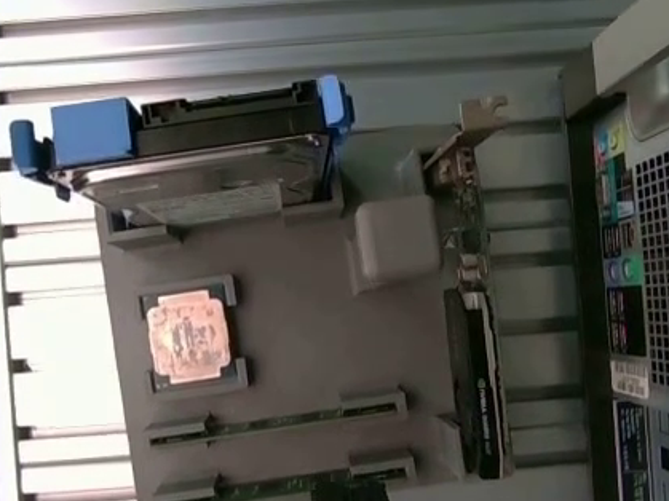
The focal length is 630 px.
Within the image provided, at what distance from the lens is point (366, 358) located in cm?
35.9

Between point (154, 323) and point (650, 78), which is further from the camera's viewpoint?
point (154, 323)

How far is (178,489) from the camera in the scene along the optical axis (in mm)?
335

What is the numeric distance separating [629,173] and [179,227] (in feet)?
0.78

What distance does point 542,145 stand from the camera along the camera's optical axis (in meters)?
0.38

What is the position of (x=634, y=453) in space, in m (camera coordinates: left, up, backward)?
(-0.170, -0.115, -0.352)

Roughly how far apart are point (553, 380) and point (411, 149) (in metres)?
0.16

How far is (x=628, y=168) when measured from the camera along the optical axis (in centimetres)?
33.2

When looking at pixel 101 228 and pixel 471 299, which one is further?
pixel 101 228

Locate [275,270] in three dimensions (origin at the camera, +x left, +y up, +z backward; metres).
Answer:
(0.034, -0.012, -0.361)

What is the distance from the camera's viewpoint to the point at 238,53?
381mm

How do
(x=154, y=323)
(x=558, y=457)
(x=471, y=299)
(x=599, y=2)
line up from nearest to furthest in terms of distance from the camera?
(x=471, y=299) → (x=154, y=323) → (x=558, y=457) → (x=599, y=2)

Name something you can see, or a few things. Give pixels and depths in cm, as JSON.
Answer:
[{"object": "ram", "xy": [281, 425], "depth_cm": 32.8}, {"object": "grey holder", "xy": [297, 332], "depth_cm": 35.9}]

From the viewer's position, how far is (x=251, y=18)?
1.256 feet

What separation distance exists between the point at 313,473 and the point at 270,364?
0.07 m

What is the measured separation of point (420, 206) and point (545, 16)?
22.1cm

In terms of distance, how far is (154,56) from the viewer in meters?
0.38

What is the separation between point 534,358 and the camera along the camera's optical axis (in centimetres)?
37.2
